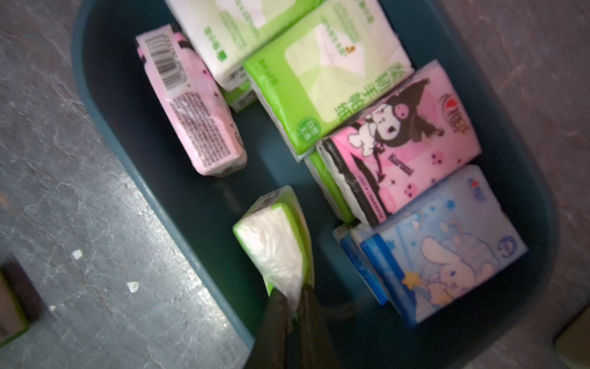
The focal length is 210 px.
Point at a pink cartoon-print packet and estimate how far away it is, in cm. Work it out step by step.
Pixel: (412, 140)
Edges: (373, 105), (430, 186)
Apparent size = sqrt((430 - 373)^2 + (186 - 105)^2) = 99 px
True size ≈ 5.0 cm
Depth = focal length * true size / apparent size = 210 * 5.0 / 99 = 10.6 cm
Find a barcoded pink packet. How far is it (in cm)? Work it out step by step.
Pixel: (181, 80)
Edges: (166, 114), (217, 88)
Apparent size = sqrt((217 - 166)^2 + (114 - 88)^2) = 57 px
True size ≈ 2.9 cm
Depth = focal length * true size / apparent size = 210 * 2.9 / 57 = 10.7 cm
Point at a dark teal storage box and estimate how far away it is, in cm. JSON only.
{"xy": [199, 205], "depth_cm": 12.3}
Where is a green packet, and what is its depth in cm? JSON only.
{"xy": [336, 60], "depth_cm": 10.3}
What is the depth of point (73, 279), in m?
0.16
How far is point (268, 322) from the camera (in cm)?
7.2
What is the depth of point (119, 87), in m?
0.11
